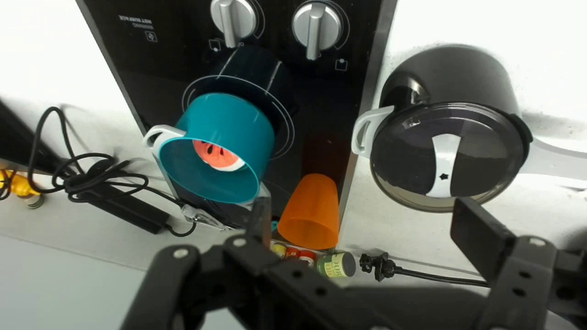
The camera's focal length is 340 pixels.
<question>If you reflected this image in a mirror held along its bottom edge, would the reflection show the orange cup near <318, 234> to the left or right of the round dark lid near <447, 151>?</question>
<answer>Left.</answer>
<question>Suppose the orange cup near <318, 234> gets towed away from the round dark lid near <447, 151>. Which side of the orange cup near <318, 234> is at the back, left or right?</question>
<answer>Right.</answer>
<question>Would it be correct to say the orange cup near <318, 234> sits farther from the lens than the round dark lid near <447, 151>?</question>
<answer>Yes.</answer>
